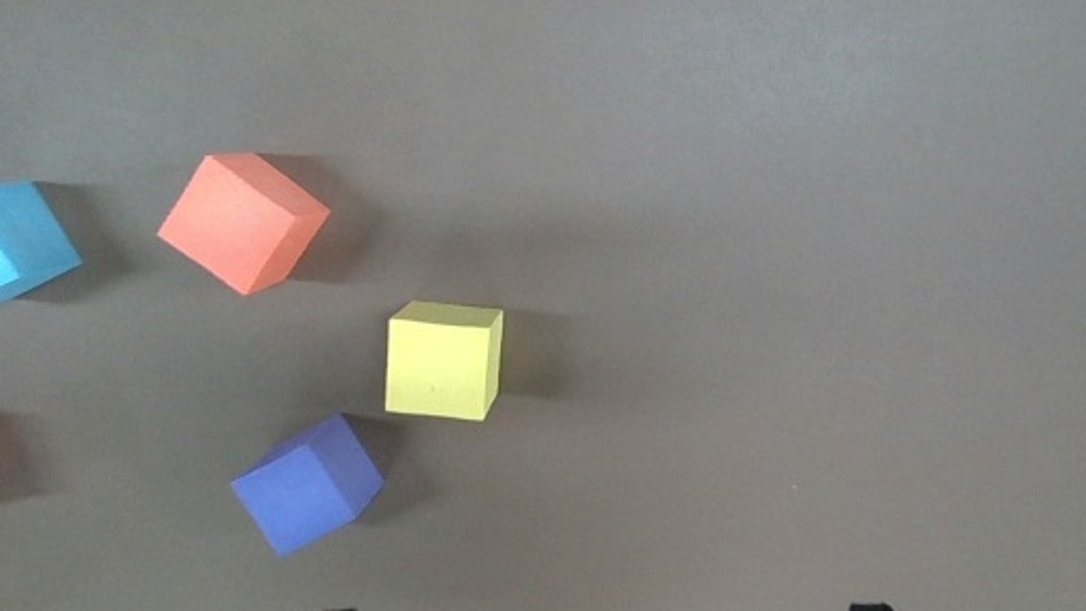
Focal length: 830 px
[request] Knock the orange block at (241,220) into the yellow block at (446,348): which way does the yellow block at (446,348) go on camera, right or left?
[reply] Right.
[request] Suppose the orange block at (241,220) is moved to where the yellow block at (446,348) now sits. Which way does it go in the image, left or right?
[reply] Right.
